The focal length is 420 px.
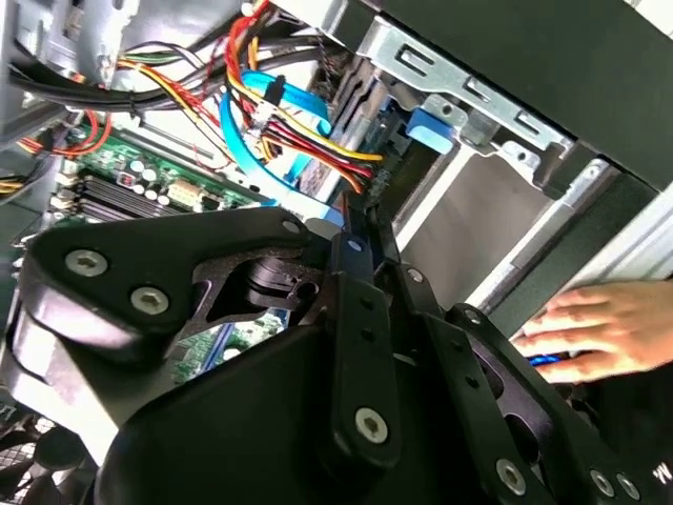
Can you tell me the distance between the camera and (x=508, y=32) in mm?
122

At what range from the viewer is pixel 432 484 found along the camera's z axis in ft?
0.224

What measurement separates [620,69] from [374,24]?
78mm

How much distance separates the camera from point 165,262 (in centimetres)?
8.0

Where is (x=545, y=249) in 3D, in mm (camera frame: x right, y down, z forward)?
(85, 0, 167)

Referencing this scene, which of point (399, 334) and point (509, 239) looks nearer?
point (399, 334)

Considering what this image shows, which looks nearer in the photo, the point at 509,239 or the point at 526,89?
the point at 526,89

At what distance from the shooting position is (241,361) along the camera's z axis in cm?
7.4

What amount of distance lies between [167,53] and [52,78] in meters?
0.074

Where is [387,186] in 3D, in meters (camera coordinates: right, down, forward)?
(0.021, -0.025, 0.166)

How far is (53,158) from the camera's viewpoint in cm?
28.7

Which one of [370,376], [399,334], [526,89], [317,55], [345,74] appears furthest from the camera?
[345,74]

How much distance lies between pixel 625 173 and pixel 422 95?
79 mm

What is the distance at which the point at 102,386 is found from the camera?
0.066 m

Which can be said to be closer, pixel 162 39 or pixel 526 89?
pixel 526 89

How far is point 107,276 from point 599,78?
148 millimetres

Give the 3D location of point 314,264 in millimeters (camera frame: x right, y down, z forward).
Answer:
(-6, 4, 115)

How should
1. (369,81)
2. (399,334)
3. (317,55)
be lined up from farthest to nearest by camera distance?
(317,55) > (369,81) > (399,334)

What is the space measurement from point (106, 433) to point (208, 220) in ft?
0.160

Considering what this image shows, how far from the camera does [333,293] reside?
0.095 metres

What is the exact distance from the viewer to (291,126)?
0.493 ft

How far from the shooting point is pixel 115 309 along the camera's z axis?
66 millimetres

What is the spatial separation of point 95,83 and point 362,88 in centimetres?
15.1
